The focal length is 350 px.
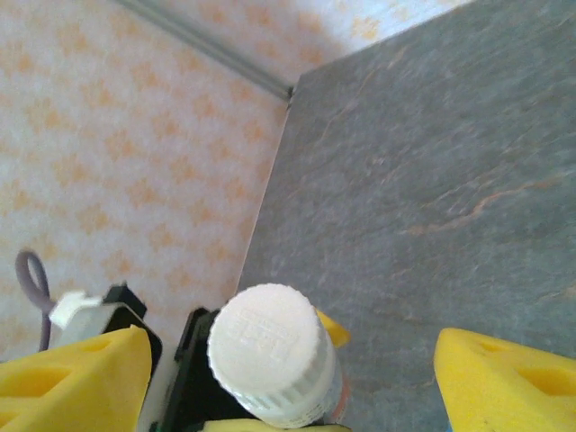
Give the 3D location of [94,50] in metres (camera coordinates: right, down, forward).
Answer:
(-0.351, -0.288, 0.619)

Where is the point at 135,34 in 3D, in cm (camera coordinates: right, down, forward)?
(-29.3, -33.4, 65.3)

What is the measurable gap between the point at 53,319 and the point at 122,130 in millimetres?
556

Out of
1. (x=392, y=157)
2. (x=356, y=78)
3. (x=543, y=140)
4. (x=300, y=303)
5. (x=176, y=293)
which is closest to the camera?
(x=300, y=303)

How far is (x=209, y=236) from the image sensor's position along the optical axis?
30.00 inches

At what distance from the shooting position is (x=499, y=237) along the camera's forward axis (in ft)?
1.131

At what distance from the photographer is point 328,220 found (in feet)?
1.813

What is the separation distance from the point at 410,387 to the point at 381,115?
0.367 m

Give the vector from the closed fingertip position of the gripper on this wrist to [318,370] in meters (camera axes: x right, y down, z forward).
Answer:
(0.008, 0.018, 0.024)

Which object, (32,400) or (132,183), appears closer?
(32,400)

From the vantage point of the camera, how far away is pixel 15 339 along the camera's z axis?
578mm

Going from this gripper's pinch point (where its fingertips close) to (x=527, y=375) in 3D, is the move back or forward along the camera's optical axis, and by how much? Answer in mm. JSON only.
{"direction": "back", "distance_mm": 24}

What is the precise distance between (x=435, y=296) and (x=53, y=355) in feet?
1.222

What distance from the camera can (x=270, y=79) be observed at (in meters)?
0.795

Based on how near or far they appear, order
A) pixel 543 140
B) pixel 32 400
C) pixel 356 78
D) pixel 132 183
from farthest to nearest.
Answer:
pixel 132 183
pixel 356 78
pixel 543 140
pixel 32 400

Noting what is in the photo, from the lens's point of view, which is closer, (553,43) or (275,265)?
(553,43)

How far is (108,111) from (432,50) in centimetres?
55.3

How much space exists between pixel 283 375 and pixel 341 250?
15.97 inches

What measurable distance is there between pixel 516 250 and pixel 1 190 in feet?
2.353

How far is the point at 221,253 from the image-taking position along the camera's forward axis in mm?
781

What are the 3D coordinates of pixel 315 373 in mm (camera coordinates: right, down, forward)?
(8, 53, 116)

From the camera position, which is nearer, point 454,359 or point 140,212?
point 454,359

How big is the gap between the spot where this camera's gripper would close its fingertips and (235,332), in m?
0.039

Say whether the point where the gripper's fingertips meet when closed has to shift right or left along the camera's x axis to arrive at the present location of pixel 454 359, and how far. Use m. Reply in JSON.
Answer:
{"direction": "right", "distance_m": 0.039}

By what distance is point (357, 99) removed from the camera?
0.584m

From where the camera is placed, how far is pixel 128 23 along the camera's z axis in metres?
0.645

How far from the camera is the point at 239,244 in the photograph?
0.804 meters
